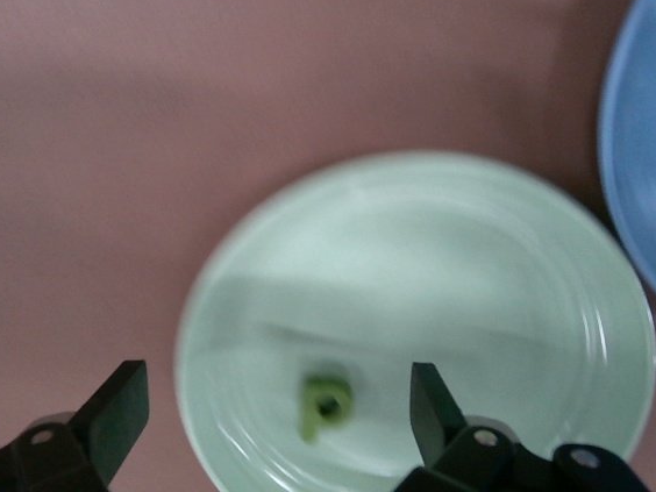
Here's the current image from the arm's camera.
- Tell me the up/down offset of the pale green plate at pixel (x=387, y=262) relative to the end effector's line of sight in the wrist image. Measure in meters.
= up 0.040
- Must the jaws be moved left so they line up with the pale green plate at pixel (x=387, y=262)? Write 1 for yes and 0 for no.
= 0
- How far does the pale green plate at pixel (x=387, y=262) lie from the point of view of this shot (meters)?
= 0.198
